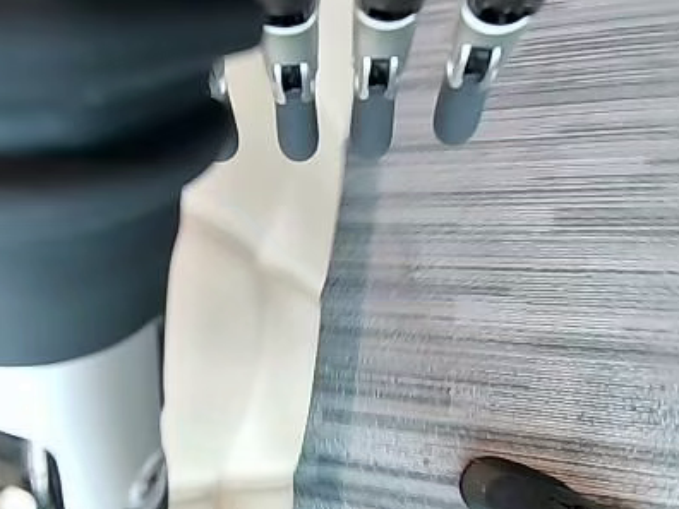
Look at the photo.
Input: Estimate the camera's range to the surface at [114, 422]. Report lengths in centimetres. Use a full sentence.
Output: Relative to the camera, the surface at [114, 422] sits at a depth of 6.9 centimetres.
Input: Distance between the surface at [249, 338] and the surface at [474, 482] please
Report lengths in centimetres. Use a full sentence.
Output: The distance separating the surface at [249, 338] and the surface at [474, 482] is roughly 30.0 centimetres.
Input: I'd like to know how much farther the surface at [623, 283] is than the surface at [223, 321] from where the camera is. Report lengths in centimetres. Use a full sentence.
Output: The offset in depth of the surface at [623, 283] relative to the surface at [223, 321] is 21.8 centimetres.
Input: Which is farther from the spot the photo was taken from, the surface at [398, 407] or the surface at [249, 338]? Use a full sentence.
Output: Of the surface at [398, 407] and the surface at [249, 338], the one farther from the camera is the surface at [398, 407].
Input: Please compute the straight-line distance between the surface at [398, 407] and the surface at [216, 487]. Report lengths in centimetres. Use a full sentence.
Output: The 3D distance between the surface at [398, 407] and the surface at [216, 487] comes to 28.9 centimetres.
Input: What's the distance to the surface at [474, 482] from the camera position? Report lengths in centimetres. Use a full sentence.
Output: Seen from the camera, the surface at [474, 482] lies at a depth of 57.4 centimetres.
